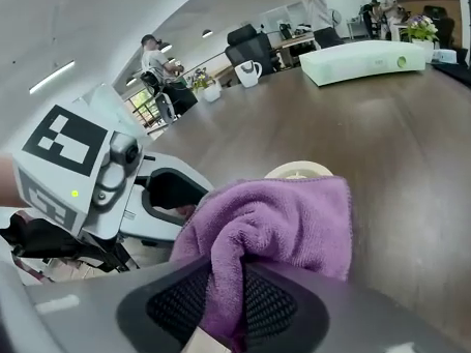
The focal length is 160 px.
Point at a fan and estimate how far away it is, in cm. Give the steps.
Location: (301, 170)
Opposite edges: (272, 169), (329, 169)
Size in pixels = 329 - 272 = 57 px
Actual size ≈ 5.3 cm
Distance from the camera = focal length × actual size / size in pixels = 160 × 5.3 / 57 = 14.9 cm
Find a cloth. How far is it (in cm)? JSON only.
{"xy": [280, 223], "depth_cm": 9.9}
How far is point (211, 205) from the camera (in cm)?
11.5
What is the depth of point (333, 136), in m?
0.200
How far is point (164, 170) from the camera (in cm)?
16.7
